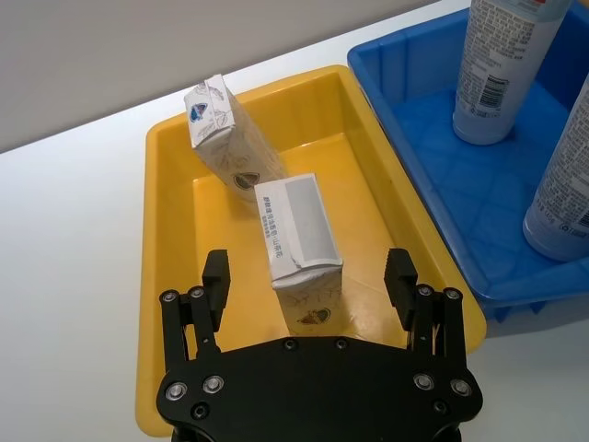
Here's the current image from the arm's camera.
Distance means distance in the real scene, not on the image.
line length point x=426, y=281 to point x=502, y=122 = 0.162 m
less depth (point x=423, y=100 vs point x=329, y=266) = point x=329, y=266
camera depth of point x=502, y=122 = 0.285 m
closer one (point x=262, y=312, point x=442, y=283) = point x=442, y=283
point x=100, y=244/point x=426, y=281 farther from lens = point x=100, y=244
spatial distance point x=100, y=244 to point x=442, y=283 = 0.304 m
